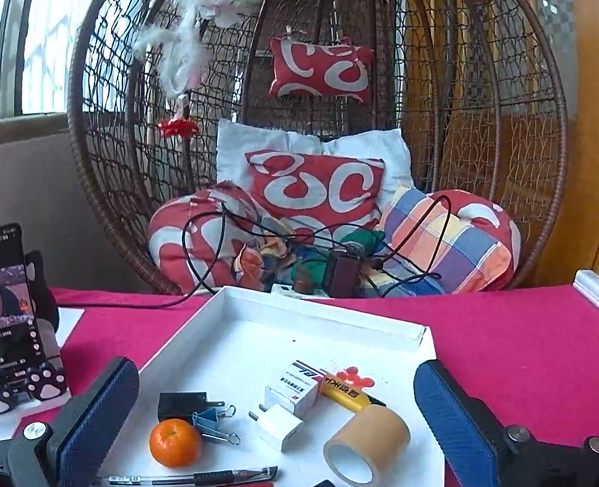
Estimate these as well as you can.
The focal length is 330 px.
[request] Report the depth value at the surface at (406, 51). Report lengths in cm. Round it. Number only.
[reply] 90
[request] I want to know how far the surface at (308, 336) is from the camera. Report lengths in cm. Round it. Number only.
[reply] 37
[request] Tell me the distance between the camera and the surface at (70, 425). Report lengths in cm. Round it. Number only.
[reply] 6
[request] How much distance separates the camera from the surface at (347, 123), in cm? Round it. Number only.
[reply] 102
